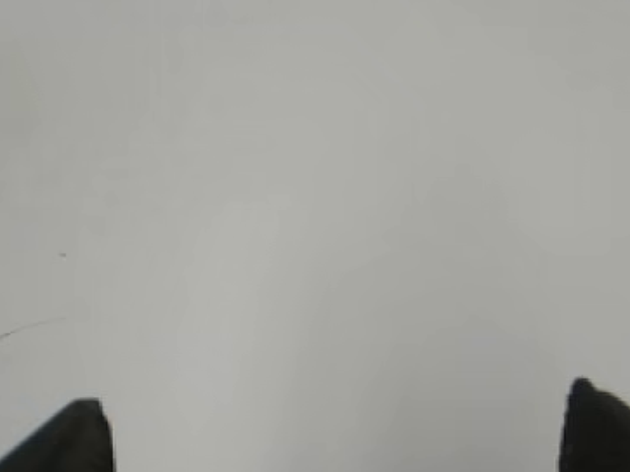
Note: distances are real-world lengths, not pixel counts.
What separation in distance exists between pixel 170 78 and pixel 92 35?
58mm

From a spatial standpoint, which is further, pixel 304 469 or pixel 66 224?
pixel 66 224

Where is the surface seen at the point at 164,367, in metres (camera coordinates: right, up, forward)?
(-0.065, -0.057, 0.370)

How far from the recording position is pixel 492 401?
0.362 m

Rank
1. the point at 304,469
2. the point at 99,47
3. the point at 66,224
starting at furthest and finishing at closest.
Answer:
the point at 99,47 > the point at 66,224 > the point at 304,469

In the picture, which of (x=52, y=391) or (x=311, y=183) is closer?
(x=52, y=391)

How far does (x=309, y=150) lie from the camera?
0.448m

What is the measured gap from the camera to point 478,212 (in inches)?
16.74

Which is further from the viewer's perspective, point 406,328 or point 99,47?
point 99,47

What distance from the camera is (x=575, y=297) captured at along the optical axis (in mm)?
396

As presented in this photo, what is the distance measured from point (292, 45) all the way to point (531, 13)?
0.148 m

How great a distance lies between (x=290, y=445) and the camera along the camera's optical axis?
34.9 cm

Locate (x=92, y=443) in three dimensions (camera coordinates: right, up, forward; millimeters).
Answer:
(-28, -26, 108)

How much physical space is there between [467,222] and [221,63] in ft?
0.557

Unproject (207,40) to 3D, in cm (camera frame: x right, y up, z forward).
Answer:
(-6.1, 11.1, 49.6)

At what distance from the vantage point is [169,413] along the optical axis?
0.357 m

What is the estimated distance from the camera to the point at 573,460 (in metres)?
0.112

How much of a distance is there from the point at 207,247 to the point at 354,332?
83 mm

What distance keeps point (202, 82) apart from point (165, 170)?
6.6cm

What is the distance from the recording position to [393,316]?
1.271 ft

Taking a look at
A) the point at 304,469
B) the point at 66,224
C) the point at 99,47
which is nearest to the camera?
the point at 304,469

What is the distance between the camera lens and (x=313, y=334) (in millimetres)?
381

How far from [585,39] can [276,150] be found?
203 millimetres
